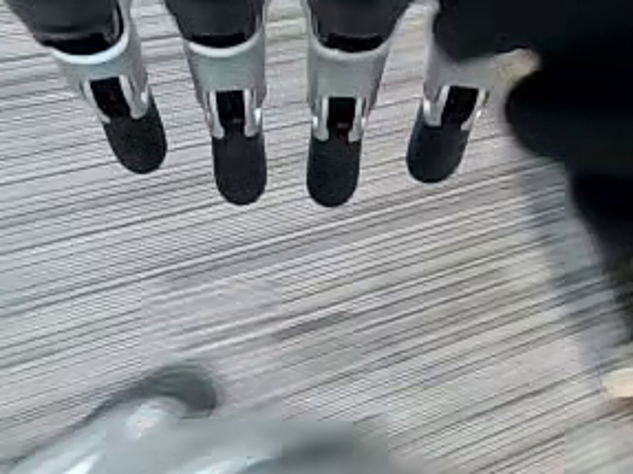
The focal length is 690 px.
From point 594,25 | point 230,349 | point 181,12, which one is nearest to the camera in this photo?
point 594,25

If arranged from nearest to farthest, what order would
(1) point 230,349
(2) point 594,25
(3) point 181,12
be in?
1. (2) point 594,25
2. (3) point 181,12
3. (1) point 230,349

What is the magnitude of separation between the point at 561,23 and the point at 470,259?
1.749ft

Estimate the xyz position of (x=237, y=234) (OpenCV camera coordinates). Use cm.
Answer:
(-6.8, -0.1, 58.6)

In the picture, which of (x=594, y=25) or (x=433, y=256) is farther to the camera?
(x=433, y=256)

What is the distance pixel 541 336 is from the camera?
593 mm

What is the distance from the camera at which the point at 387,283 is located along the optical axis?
0.561 m

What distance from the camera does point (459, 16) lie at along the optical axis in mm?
75

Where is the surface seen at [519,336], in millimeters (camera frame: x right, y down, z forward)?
(172, 85, 586)

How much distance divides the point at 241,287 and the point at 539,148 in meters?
0.497

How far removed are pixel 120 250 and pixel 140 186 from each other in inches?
2.49

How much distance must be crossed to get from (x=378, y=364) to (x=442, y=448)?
0.274 ft

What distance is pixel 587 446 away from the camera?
581mm

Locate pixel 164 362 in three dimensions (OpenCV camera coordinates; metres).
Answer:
(-0.127, 0.105, 0.563)

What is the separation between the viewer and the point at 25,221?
1.909 ft

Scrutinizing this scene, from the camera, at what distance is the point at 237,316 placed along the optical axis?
565 millimetres

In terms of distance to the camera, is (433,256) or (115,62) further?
(433,256)

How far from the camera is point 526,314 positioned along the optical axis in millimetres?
594

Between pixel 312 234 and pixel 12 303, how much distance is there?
0.833 ft

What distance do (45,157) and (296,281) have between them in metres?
0.246

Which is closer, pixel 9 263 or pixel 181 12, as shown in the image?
pixel 181 12

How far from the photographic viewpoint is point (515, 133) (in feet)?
0.285

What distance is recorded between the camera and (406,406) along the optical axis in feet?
1.769
